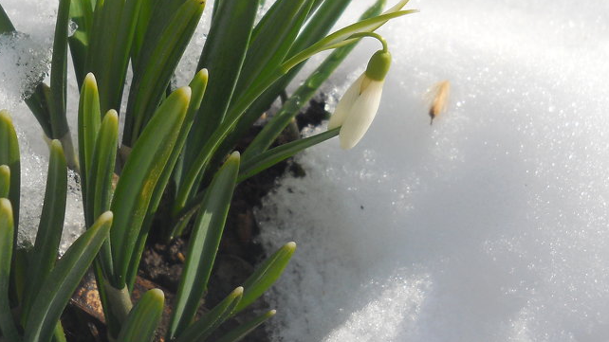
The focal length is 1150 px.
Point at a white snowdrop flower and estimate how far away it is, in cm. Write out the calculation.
Pixel: (360, 100)
Endpoints: (340, 145), (386, 50)
Size in the image = sqrt((386 - 340)^2 + (145 - 50)^2) = 106 px
Real size ≈ 2.3 cm
Depth = focal length * real size / size in the image = 1150 * 2.3 / 106 = 25.0 cm
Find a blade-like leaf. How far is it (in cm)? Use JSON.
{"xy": [121, 0], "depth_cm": 24.4}
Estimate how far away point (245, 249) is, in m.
0.30
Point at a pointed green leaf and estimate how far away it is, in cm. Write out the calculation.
Pixel: (142, 184)
Endpoints: (112, 282), (175, 90)
Size in the image = sqrt((175 - 112)^2 + (282 - 90)^2) = 202 px
Real size ≈ 4.0 cm
Depth = focal length * real size / size in the image = 1150 * 4.0 / 202 = 22.8 cm
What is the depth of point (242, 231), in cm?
30.3
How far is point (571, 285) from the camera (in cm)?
26.6
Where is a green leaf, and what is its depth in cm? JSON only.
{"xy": [225, 57], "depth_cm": 24.6}
